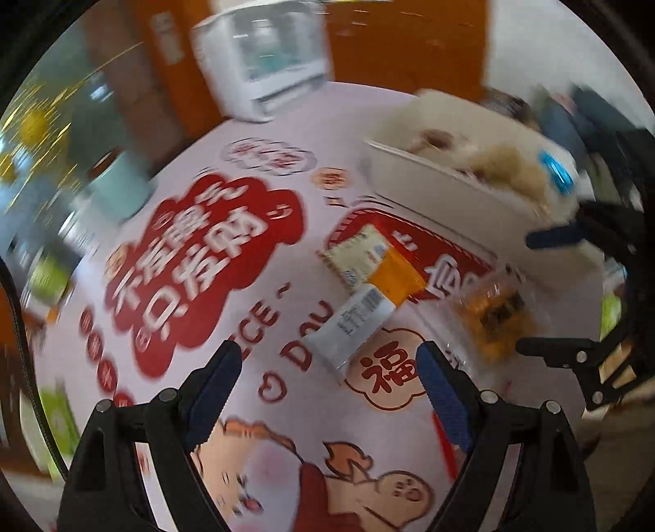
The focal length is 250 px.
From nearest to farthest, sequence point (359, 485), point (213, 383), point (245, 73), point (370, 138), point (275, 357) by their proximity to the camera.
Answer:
point (213, 383) → point (359, 485) → point (275, 357) → point (370, 138) → point (245, 73)

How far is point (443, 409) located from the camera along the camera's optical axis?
7.9 centimetres

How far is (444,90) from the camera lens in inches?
49.37

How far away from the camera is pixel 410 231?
0.285m

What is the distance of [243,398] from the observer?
216mm

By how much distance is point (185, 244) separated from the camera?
32.3 centimetres

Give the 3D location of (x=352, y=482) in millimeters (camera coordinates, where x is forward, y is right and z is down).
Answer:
(167, 24, 181)

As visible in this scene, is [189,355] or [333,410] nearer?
[333,410]

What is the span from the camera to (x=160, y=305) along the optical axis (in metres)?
0.278

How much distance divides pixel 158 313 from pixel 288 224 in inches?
8.19

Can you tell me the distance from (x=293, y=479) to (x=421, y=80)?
6.812 feet

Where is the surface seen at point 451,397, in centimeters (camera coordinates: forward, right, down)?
(7.5, 4.5, 4.3)

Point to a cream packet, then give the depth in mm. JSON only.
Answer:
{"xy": [354, 254], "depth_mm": 260}

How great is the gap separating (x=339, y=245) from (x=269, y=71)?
0.433m

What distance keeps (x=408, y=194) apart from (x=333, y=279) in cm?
13.5

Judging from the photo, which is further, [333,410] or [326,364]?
[326,364]

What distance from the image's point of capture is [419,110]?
33.1 cm

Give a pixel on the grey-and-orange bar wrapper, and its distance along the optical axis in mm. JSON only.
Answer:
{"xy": [362, 309], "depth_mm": 218}

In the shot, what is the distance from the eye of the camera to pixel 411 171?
0.241 meters
